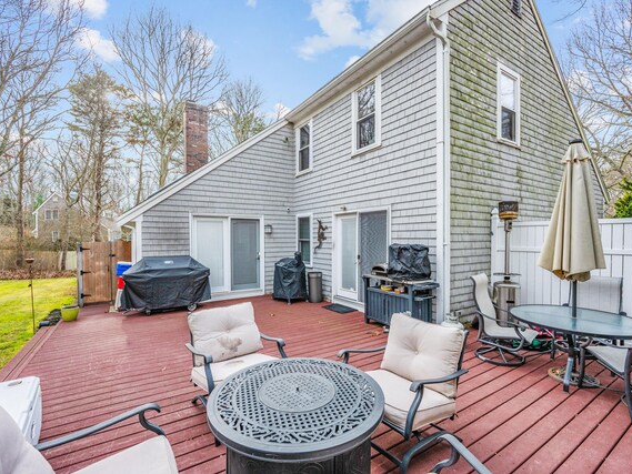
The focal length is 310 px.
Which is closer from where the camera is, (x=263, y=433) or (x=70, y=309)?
(x=263, y=433)

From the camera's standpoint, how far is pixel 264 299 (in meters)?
7.93

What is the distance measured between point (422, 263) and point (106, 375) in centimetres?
451

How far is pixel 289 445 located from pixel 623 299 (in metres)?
5.21

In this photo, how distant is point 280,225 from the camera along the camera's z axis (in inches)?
345

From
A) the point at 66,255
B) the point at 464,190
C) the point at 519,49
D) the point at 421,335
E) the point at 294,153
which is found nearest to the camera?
the point at 421,335

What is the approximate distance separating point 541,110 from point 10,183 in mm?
22116

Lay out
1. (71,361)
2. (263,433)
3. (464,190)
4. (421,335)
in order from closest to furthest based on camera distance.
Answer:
(263,433) → (421,335) → (71,361) → (464,190)

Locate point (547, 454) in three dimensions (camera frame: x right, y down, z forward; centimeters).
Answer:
(164, 155, 219)

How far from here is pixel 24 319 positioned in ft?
22.0

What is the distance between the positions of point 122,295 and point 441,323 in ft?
20.2

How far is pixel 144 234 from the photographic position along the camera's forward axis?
7000mm

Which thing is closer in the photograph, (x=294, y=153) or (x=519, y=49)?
(x=519, y=49)

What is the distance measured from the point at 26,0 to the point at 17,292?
852 cm

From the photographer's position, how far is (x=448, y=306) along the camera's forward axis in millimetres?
5046

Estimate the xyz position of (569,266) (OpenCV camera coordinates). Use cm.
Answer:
(276, 33, 335)

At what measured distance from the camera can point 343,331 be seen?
5185mm

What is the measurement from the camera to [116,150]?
1356 centimetres

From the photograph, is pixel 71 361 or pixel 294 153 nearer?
pixel 71 361

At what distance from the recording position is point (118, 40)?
12.6m

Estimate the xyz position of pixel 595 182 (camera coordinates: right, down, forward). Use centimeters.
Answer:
(793, -154, 870)

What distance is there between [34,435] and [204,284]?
4756 mm

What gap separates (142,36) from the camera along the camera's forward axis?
12.8 metres
